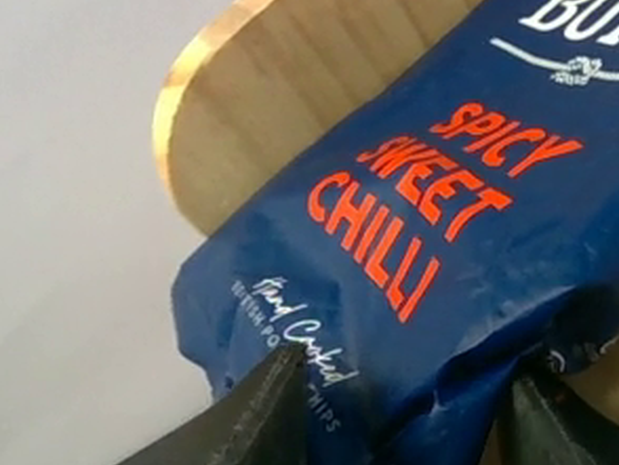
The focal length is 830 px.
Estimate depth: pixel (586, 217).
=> The camera sees pixel (586, 217) at a depth of 5 inches.
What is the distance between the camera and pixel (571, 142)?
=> The photo places pixel (571, 142) at a depth of 5 inches.
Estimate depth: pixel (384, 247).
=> In camera coordinates, pixel (384, 247) has a depth of 6 inches.
